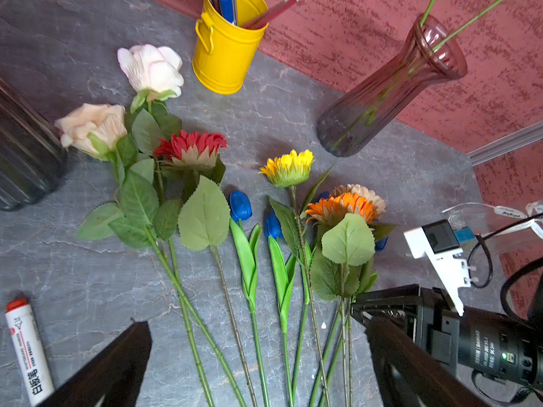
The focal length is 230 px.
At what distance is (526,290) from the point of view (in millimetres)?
647

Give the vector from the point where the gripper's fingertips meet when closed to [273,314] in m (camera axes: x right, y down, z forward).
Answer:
(0.007, 0.095, 0.226)

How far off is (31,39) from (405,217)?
69.1cm

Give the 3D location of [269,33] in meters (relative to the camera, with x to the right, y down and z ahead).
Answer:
(-0.006, -0.324, 0.461)

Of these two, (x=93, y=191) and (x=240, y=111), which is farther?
(x=240, y=111)

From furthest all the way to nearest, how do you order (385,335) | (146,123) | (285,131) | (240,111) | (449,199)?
1. (449,199)
2. (285,131)
3. (240,111)
4. (146,123)
5. (385,335)

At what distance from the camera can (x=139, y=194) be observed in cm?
25.9

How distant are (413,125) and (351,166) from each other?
34.9 centimetres

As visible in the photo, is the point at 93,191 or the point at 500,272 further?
the point at 500,272

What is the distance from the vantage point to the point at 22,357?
189 mm

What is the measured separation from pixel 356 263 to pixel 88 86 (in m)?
0.434

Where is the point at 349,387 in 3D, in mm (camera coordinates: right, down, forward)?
(113, 251, 341)

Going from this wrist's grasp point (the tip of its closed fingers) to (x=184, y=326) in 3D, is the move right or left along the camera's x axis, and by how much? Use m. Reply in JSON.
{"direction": "left", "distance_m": 0.098}

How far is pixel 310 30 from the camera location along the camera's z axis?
17.97 inches

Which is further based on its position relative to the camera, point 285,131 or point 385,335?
point 285,131

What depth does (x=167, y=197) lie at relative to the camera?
0.301m

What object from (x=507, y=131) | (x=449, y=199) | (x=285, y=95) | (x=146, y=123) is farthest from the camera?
(x=507, y=131)

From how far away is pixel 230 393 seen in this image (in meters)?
0.269

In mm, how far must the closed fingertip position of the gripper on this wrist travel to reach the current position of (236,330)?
224

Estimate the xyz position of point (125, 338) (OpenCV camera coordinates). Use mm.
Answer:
(-52, 45, 79)

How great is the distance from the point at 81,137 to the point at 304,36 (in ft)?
1.432

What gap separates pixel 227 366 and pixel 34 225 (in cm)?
25.9

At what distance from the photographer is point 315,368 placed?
1.071ft

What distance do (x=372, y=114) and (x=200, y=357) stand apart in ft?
1.352

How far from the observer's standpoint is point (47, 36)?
28.8 cm

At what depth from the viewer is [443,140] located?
0.718 metres

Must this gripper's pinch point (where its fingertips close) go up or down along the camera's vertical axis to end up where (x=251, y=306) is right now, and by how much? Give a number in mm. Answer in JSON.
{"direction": "down", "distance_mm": 78}
